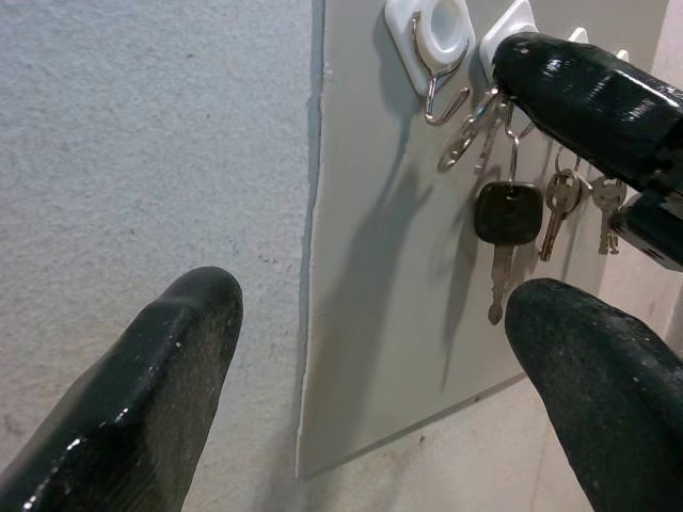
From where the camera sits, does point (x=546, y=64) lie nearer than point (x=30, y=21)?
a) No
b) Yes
a
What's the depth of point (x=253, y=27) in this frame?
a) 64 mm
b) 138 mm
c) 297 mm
b
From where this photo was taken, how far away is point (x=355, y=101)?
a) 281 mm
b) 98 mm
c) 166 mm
c
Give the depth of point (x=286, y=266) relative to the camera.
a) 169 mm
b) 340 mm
a
